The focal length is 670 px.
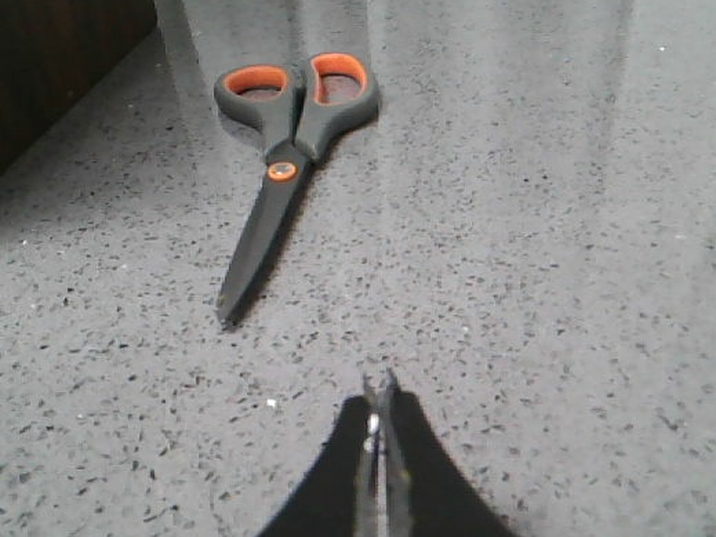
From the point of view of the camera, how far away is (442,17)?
0.415 metres

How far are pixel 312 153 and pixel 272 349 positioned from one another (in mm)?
105

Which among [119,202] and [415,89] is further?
[415,89]

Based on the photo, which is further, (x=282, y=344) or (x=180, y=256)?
(x=180, y=256)

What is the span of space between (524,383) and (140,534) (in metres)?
0.099

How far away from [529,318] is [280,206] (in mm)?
97

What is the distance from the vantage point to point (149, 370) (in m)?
0.191

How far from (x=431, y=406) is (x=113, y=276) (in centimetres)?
11.8

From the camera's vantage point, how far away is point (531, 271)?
8.41 inches

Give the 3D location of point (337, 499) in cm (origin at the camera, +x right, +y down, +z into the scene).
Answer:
(-0.2, 2.8, 8.2)

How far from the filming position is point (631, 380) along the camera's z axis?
0.175 meters

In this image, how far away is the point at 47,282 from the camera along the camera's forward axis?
0.228 m

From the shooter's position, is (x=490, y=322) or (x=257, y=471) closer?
(x=257, y=471)

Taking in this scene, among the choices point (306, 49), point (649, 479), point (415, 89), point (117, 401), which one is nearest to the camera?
point (649, 479)

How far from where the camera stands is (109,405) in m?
0.183

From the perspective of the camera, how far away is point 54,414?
18.2 centimetres

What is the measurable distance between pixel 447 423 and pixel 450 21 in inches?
12.00

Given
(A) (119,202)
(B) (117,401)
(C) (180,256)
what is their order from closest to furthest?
(B) (117,401) → (C) (180,256) → (A) (119,202)

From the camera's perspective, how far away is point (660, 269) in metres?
0.209

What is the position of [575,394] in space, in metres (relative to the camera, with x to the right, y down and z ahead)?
(0.056, 0.032, 0.173)

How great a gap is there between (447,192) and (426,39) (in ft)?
0.544

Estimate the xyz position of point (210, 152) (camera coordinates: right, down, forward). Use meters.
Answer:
(-0.064, -0.050, 0.294)

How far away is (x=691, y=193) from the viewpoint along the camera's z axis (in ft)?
0.790
